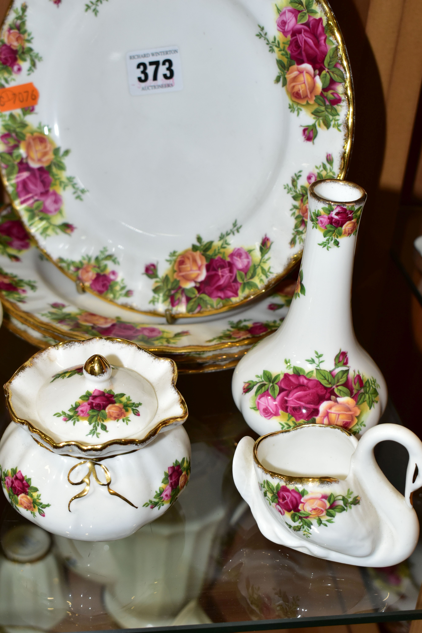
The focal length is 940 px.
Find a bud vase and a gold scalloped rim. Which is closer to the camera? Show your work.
Bud vase: pixel (316, 333), depth ≈ 64.2 cm
Gold scalloped rim: pixel (105, 443), depth ≈ 55.0 cm
Comparison: 55.0 < 64.2
Closer: gold scalloped rim
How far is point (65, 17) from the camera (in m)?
0.714
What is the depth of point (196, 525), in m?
0.652
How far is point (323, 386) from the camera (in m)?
0.644
